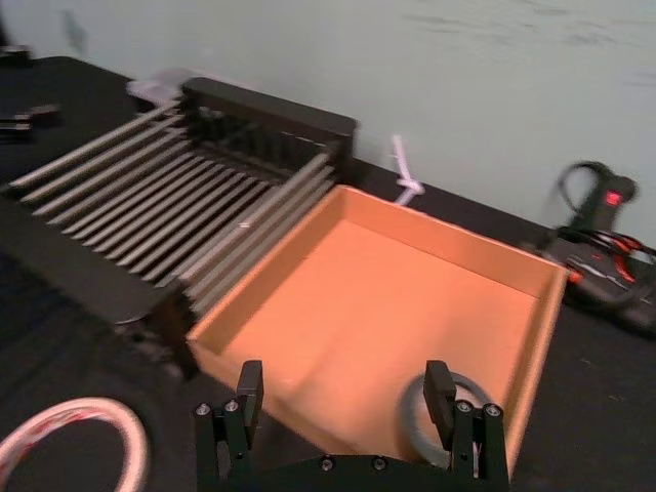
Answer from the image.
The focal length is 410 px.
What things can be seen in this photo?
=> A black frame with metal rollers, an open orange-tan box, two rings that look like tape rolls, a twisted pale strip, a dark device with cables, some small dark items and a black gripper, on a dark surface by a pale wall.
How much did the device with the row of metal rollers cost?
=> Can't tell from the photo
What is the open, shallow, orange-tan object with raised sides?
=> A box or tray
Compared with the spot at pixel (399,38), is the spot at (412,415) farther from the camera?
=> No
